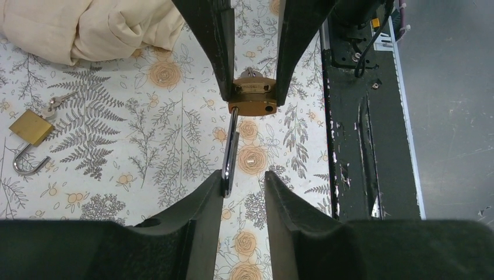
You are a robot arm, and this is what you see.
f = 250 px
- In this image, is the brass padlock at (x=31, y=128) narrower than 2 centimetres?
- nope
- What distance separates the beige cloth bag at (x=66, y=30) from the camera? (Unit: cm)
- I'd estimate 29.9 centimetres.
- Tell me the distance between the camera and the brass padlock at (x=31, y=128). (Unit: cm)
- Roughly 30.0 centimetres from the viewpoint.
